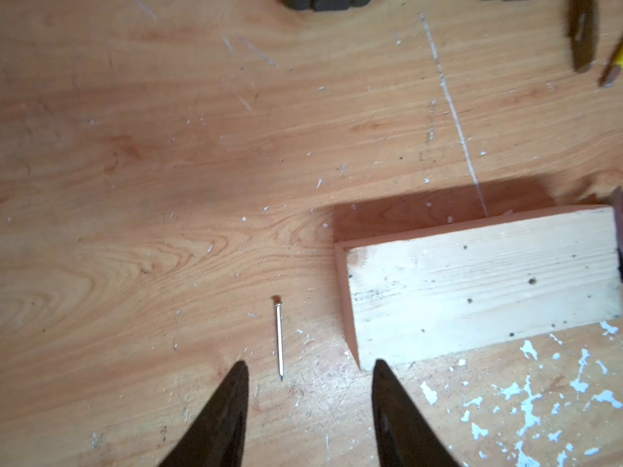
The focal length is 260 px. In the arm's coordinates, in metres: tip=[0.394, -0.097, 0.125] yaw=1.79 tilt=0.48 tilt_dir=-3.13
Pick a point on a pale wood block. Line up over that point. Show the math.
Pale wood block: at (454, 287)
Where the gripper would land: (295, 294)
Error right in the picture: about 0.106 m
Error up in the picture: about 0.011 m
Picture right, in the arm's axes = (cos(yaw), sin(yaw)) = (cos(1.79), sin(1.79)) = (-0.217, 0.976)
Picture up, in the arm's axes = (-sin(yaw), cos(yaw)) = (-0.976, -0.217)
Move = error right * picture right + error up * picture up = 0.106 * (-0.217, 0.976) + 0.011 * (-0.976, -0.217) = (-0.034, 0.101) m
Target = tip + move = (0.394, -0.097) + (-0.034, 0.101) = (0.360, 0.004) m
Distance to move = sqrt((-0.034)^2 + 0.101^2) = 0.107 m
Lined up already (within 0.02 m)? 0.107 >= 0.02, so no
